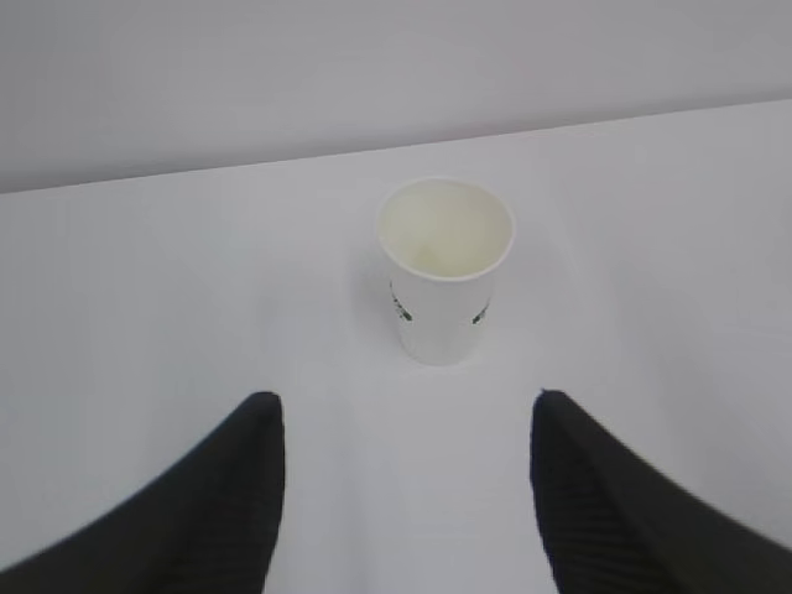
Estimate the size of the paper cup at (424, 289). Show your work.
Actual size ≈ 12.5 cm
Edge pixels: (404, 348), (461, 182)
Size in pixels = √((461 − 404)² + (348 − 182)²) = 176 px
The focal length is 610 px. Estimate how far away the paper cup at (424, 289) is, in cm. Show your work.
Depth = focal length × actual size / size in pixels = 610 × 12.5 / 176 = 43.3 cm
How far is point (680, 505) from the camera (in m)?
0.077
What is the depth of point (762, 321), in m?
0.459
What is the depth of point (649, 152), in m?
0.589
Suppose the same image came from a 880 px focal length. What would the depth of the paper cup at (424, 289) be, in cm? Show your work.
Depth = focal length × actual size / size in pixels = 880 × 12.5 / 176 = 62.5 cm
